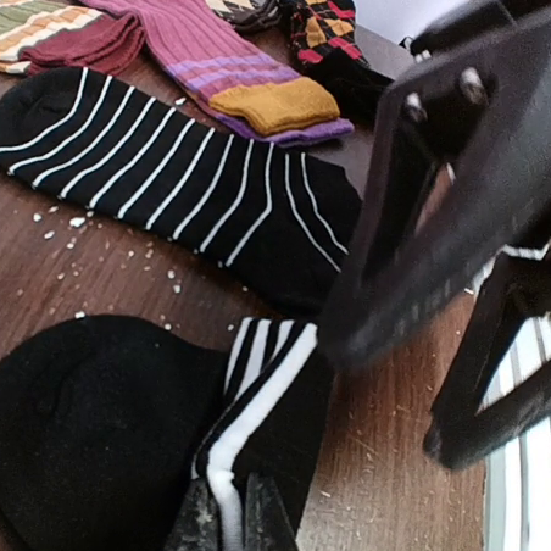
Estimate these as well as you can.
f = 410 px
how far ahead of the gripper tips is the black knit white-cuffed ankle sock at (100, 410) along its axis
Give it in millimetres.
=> 11
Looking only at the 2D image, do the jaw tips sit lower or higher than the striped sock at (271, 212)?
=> Lower.
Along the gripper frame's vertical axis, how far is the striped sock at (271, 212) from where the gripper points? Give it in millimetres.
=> 44 up
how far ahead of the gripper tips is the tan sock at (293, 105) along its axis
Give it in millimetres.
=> 170
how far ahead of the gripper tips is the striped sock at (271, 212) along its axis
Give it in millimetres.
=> 101
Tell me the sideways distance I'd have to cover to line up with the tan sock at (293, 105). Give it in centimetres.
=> 3.3 right
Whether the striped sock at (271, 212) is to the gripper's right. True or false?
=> True.
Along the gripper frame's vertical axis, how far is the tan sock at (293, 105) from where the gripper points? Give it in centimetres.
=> 8.9 up
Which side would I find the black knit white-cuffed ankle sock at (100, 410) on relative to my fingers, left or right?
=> left
